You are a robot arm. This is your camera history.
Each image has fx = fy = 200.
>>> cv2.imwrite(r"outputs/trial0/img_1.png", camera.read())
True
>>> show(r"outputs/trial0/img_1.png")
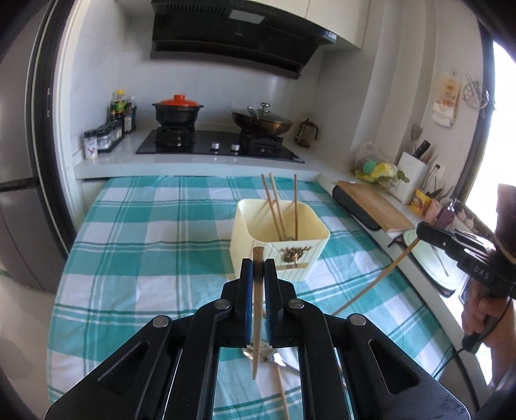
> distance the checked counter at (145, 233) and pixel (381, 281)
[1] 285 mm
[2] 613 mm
2
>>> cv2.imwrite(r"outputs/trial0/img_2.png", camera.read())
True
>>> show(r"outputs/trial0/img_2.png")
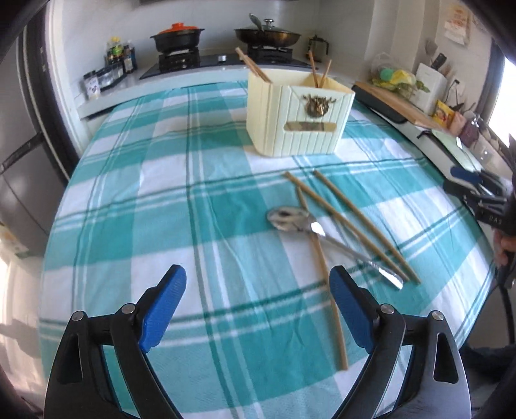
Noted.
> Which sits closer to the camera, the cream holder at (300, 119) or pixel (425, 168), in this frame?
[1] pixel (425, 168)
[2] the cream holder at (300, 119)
2
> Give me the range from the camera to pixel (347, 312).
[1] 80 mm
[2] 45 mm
1
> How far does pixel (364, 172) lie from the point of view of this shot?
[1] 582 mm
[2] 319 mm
2
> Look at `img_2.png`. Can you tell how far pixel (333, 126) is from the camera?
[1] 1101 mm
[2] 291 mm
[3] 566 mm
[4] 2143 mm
2
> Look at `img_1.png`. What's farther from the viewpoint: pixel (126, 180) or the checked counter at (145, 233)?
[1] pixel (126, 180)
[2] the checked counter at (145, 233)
1
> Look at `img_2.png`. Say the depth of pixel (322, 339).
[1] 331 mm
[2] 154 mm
2
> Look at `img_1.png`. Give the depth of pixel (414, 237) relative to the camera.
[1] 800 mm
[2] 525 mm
2
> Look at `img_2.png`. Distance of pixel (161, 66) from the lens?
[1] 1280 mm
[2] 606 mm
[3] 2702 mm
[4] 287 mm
2
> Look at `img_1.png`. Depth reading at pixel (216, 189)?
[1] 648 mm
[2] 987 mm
1
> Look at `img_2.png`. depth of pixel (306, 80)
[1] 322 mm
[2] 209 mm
1
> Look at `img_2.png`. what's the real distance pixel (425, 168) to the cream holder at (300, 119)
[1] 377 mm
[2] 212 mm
1
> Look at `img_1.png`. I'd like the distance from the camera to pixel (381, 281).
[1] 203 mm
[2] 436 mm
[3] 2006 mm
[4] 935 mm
2
